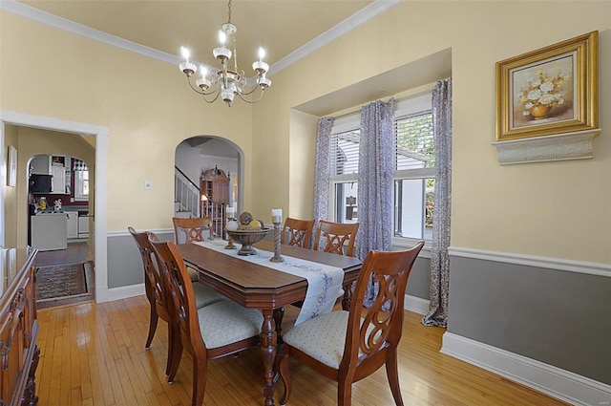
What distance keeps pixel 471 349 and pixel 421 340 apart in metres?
0.43

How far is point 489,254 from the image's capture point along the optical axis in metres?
2.07

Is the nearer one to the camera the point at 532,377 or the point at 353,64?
the point at 532,377

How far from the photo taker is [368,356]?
1.43m

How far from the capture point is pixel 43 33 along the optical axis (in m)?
3.01

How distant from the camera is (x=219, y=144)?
8398mm

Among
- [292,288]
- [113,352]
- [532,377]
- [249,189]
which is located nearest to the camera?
[292,288]

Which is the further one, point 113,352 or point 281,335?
point 113,352

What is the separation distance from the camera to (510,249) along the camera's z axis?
6.54ft

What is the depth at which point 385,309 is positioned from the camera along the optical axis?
2.47m

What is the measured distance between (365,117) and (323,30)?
1.07m

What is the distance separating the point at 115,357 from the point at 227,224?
131 centimetres

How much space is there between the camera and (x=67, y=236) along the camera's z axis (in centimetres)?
763

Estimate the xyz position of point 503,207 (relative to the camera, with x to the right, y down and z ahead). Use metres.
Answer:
(1.41, 0.03, 2.02)

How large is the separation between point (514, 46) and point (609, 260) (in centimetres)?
149

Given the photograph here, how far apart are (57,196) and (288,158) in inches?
316

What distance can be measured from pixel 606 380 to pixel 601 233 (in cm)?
84

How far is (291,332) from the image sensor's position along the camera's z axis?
1.62 meters

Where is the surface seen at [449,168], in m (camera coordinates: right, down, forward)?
(1.36, -0.32, 2.68)

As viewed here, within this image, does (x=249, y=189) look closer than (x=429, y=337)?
No

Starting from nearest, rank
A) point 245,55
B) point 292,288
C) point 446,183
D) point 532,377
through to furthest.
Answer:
point 292,288 < point 532,377 < point 446,183 < point 245,55

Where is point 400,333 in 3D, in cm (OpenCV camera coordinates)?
(52, 72, 156)

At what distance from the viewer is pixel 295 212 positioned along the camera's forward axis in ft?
12.9
